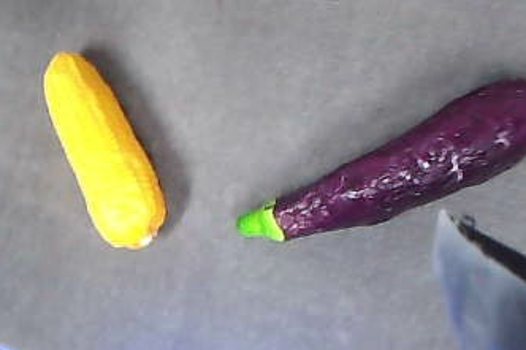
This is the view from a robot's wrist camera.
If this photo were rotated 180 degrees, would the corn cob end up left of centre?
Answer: no
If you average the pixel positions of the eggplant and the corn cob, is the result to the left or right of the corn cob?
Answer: right
